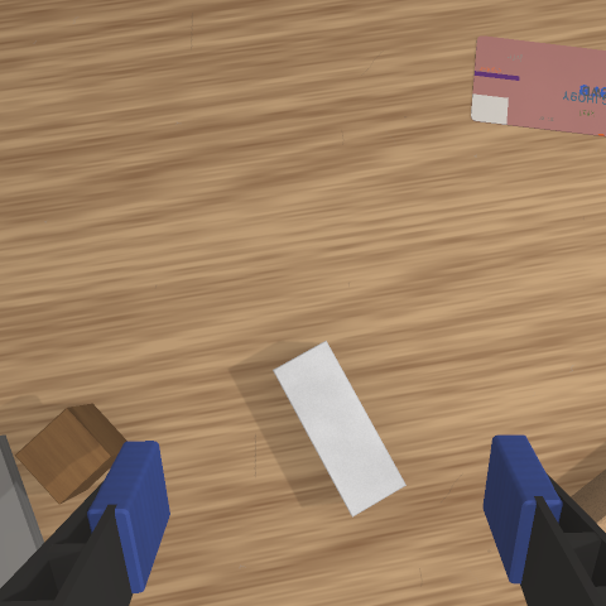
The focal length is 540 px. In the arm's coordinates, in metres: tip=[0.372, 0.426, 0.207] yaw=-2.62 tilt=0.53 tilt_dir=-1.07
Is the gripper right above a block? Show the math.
Block: pixel (338, 428)
Where the gripper would land: (323, 413)
Offset right in the image ≈ 0.008 m
Offset up in the image ≈ -0.007 m
Image right, in the arm's axes = (cos(yaw), sin(yaw)) = (cos(-2.62), sin(-2.62)) = (-0.867, -0.498)
Image up, in the arm's axes = (-sin(yaw), cos(yaw)) = (0.498, -0.867)
Move = offset right * image right + offset up * image up = 0.008 * (-0.867, -0.498) + (-0.007) * (0.498, -0.867) = (-0.010, 0.002) m
Target = tip + move = (0.372, 0.426) + (-0.010, 0.002) = (0.362, 0.428) m
Distance to move = sqrt((-0.010)^2 + 0.002^2) = 0.010 m
Lined up (within 0.02 m)? 0.010 < 0.02, so yes
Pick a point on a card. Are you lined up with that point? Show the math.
Card: pixel (544, 86)
Where the gripper would land: (323, 413)
Offset right in the image ≈ 0.135 m
Offset up in the image ≈ 0.187 m
Image right, in the arm's axes = (cos(yaw), sin(yaw)) = (cos(-2.62), sin(-2.62)) = (-0.867, -0.498)
Image up, in the arm's axes = (-sin(yaw), cos(yaw)) = (0.498, -0.867)
Move = offset right * image right + offset up * image up = 0.135 * (-0.867, -0.498) + 0.187 * (0.498, -0.867) = (-0.024, -0.229) m
Target = tip + move = (0.372, 0.426) + (-0.024, -0.229) = (0.348, 0.197) m
Distance to move = sqrt((-0.024)^2 + (-0.229)^2) = 0.230 m
Lined up (within 0.02 m)? 0.230 >= 0.02, so no
